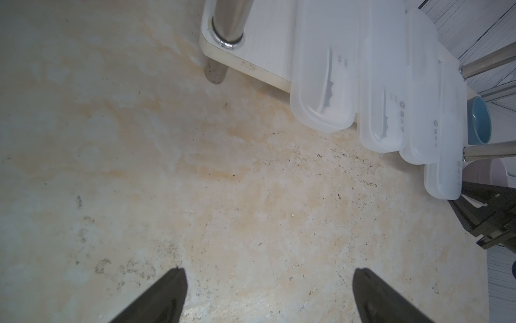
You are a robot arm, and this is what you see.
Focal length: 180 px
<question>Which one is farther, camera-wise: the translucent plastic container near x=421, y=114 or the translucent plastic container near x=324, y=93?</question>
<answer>the translucent plastic container near x=421, y=114</answer>
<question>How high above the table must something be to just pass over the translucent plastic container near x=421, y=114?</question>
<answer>about 82 mm</answer>
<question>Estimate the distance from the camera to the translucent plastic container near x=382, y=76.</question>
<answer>about 220 mm</answer>
